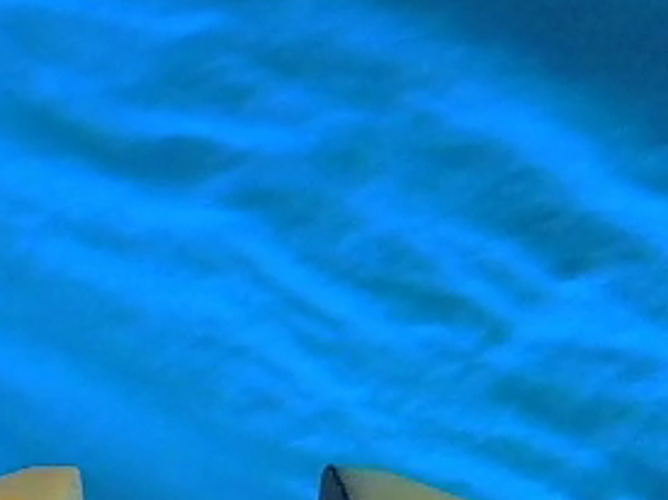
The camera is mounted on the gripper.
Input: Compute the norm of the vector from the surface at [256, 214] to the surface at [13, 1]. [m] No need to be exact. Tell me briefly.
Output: Measured point to point, the surface at [256, 214] and the surface at [13, 1] are 0.04 m apart.
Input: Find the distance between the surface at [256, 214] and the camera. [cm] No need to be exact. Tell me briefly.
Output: Looking through the camera, the surface at [256, 214] is about 11 cm away.
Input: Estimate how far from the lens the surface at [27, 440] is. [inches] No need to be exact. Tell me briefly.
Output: The surface at [27, 440] sits 6 in from the camera.
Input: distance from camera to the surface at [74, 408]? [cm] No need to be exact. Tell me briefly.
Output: The surface at [74, 408] lies at roughly 15 cm from the camera.
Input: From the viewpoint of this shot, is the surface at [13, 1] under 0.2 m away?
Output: yes
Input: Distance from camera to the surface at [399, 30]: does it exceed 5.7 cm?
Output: yes
